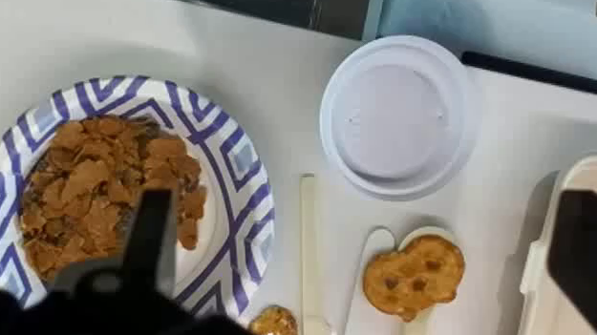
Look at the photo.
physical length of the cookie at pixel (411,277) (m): 0.060
